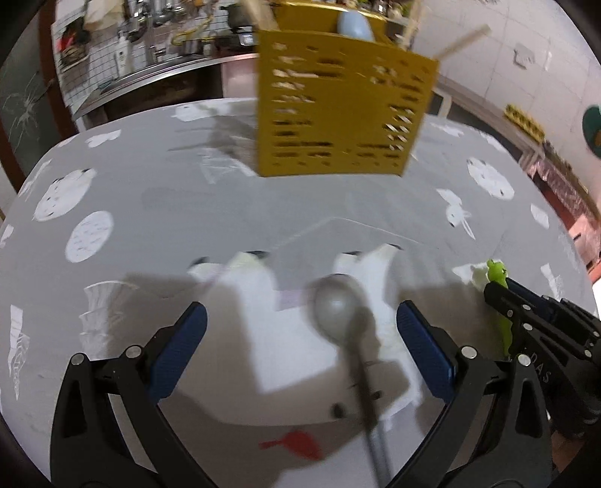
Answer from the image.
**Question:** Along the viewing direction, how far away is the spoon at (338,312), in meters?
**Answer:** It's roughly 0.125 meters from the lens.

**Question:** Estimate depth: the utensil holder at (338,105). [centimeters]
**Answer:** 16.2 centimeters from the camera.

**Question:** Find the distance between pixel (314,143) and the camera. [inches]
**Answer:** 7.5 inches or so.

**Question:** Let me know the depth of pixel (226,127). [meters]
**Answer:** Somewhere near 0.254 meters.

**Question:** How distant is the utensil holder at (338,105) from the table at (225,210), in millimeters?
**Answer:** About 124 millimeters apart.

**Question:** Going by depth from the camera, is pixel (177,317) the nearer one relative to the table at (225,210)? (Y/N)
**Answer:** Y

